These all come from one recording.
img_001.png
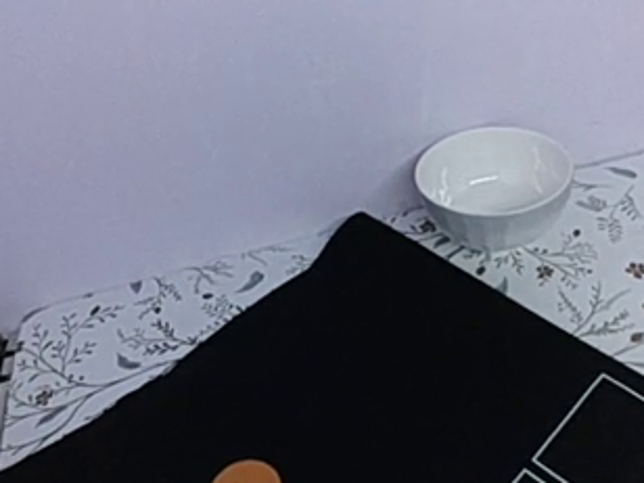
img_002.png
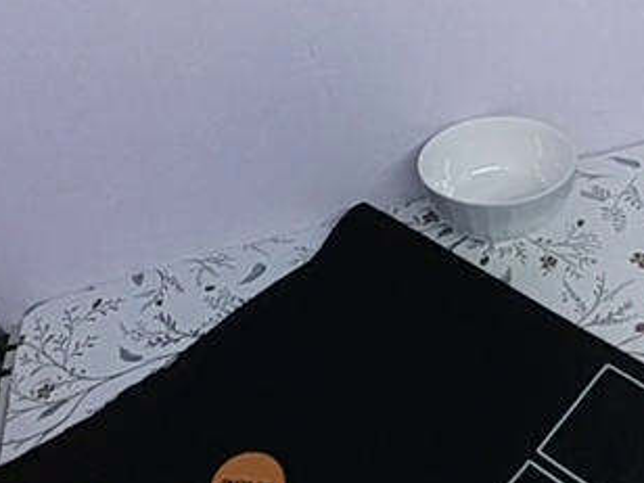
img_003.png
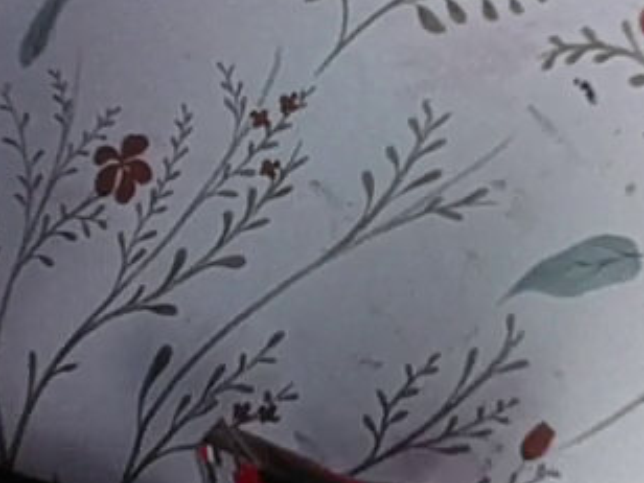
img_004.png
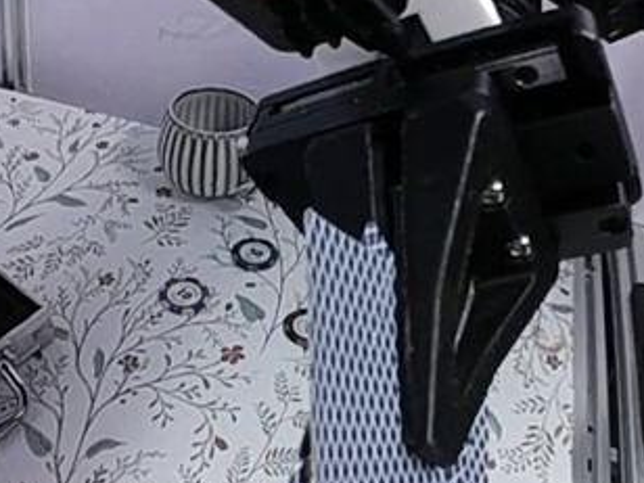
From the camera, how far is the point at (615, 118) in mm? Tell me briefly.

It's roughly 165 mm from the lens.

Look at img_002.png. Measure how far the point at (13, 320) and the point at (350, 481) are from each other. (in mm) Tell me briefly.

Around 370 mm, point to point.

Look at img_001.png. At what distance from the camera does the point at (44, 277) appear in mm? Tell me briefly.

It's 589 mm away.

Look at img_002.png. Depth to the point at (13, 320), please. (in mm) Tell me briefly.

Around 614 mm.

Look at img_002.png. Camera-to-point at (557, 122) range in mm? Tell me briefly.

Estimated at 574 mm.

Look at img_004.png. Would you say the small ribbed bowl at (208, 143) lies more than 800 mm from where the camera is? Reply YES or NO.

NO

